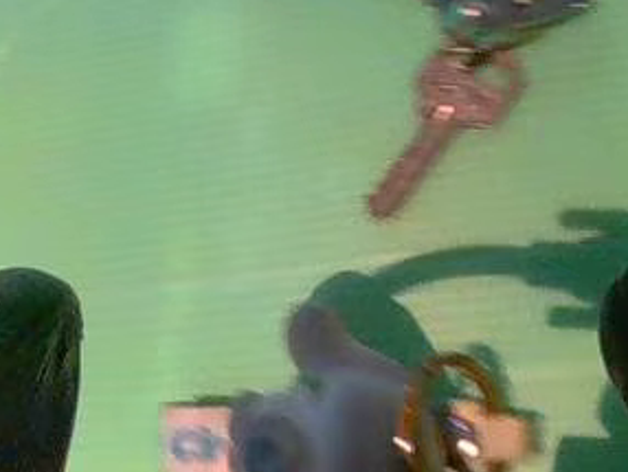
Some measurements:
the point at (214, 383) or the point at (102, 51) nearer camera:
point at (214, 383)
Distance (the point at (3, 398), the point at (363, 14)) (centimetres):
12.1
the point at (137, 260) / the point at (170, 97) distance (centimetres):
3.5
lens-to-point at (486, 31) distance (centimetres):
16.4
